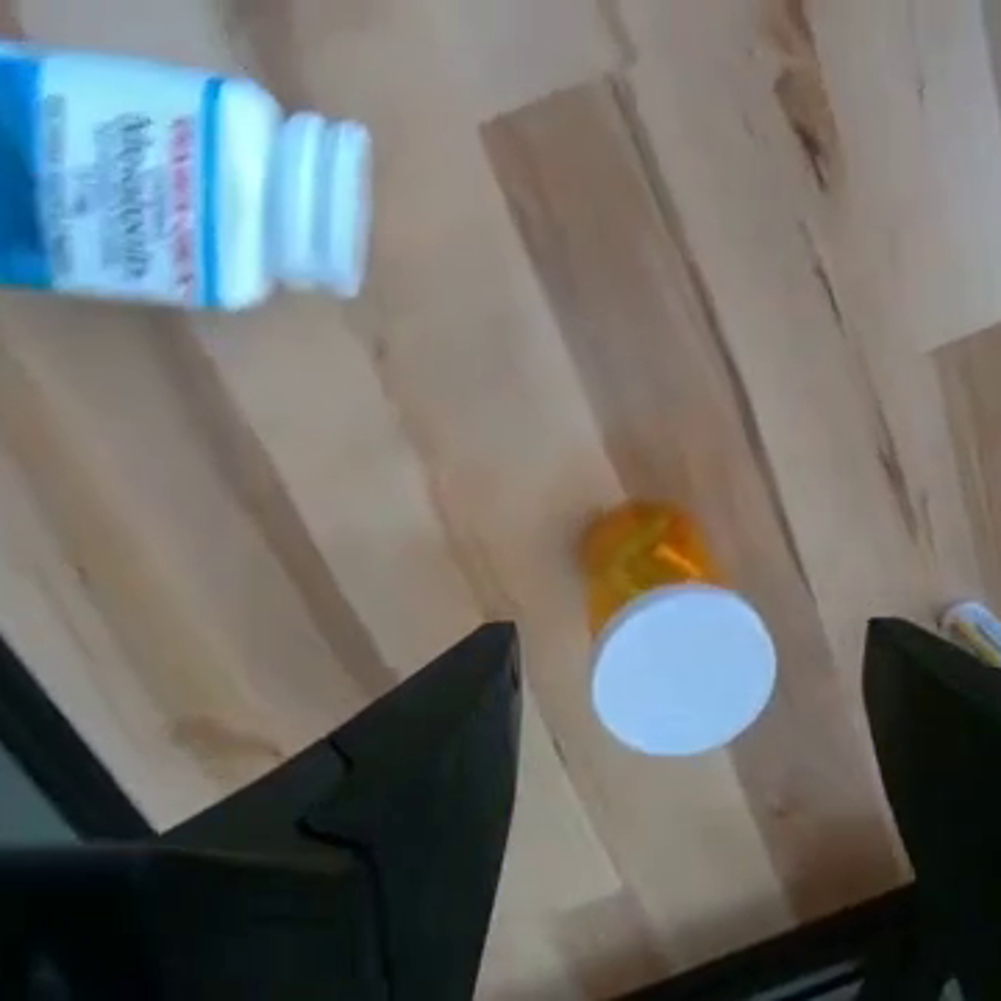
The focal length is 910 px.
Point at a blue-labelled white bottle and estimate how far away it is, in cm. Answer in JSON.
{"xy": [132, 207], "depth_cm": 18.4}
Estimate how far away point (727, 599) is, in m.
0.212
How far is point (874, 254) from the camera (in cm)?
25.1
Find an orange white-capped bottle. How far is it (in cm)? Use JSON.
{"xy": [660, 627], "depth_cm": 20.9}
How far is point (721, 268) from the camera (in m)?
0.247
